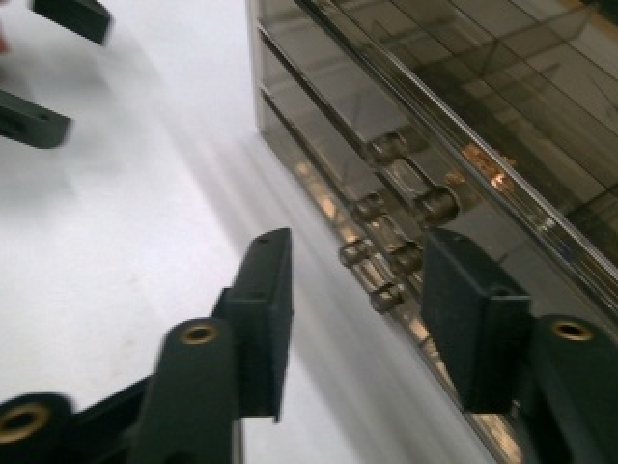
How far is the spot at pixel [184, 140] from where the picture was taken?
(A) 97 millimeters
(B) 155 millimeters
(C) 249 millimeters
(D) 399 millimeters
(C)
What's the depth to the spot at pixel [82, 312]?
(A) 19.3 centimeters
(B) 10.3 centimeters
(A)
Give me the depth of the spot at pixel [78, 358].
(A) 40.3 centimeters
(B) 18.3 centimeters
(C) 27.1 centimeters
(B)
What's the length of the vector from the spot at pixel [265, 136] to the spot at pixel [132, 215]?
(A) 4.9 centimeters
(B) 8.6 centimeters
(B)
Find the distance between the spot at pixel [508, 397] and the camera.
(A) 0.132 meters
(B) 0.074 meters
(B)
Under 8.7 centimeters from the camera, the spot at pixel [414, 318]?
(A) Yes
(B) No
(B)
